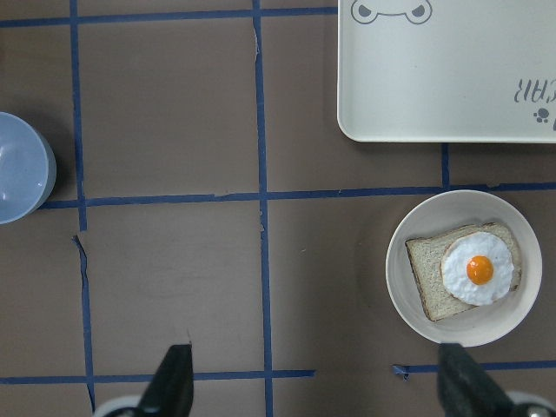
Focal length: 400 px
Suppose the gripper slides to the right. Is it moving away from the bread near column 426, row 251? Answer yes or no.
no

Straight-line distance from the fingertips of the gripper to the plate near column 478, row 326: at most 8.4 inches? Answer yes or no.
no

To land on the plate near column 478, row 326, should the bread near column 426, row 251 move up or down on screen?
down

